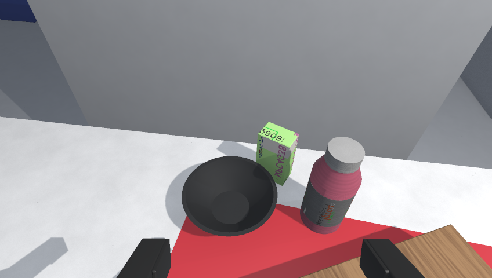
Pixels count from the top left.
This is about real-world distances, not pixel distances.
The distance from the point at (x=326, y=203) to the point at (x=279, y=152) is 7 cm.
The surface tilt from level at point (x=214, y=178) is 49 deg.
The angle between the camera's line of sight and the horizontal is 45 deg.
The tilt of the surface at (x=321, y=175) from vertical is 24 deg.
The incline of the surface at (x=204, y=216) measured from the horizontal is 49 deg.
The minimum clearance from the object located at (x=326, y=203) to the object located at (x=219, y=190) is 3 cm.
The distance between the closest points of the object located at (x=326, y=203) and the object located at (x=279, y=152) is 3 cm.
